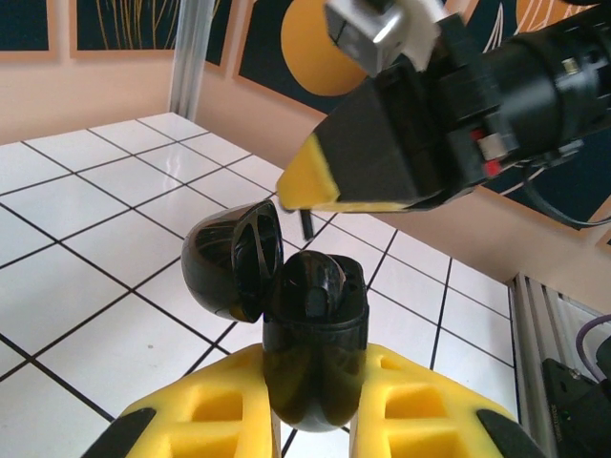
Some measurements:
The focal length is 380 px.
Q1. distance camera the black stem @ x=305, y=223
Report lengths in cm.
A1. Approximately 20.5 cm.

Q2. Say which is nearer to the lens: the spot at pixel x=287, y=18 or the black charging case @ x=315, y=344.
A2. The closer one is the black charging case @ x=315, y=344.

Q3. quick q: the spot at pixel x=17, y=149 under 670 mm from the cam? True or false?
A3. true

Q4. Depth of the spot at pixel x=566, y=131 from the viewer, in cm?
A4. Estimated at 16.7 cm.

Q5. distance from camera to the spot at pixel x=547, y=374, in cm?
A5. 45.5 cm.

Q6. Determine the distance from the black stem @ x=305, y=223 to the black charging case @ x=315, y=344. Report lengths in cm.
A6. Estimated: 14.3 cm.

